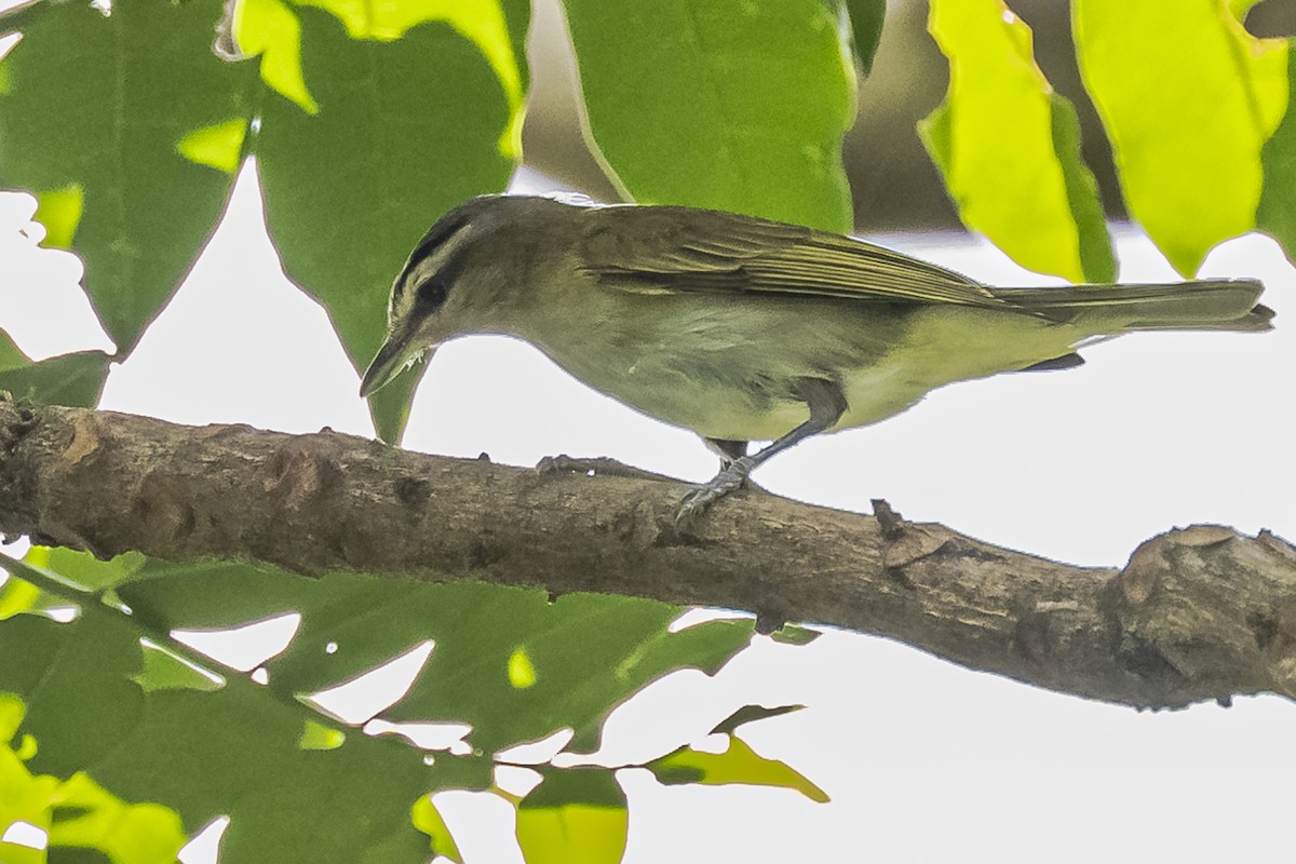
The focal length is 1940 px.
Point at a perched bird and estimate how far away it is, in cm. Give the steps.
Location: (750, 319)
Edge pixels: (393, 293), (1268, 325)
Size in the image = sqrt((1268 - 393)^2 + (325 - 293)^2) = 876 px
Actual size: about 13.0 cm
Depth = focal length * actual size / size in the image = 1940 * 13.0 / 876 = 28.8 cm
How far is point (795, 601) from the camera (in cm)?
22.7
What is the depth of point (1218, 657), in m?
0.200
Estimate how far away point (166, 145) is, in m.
0.255
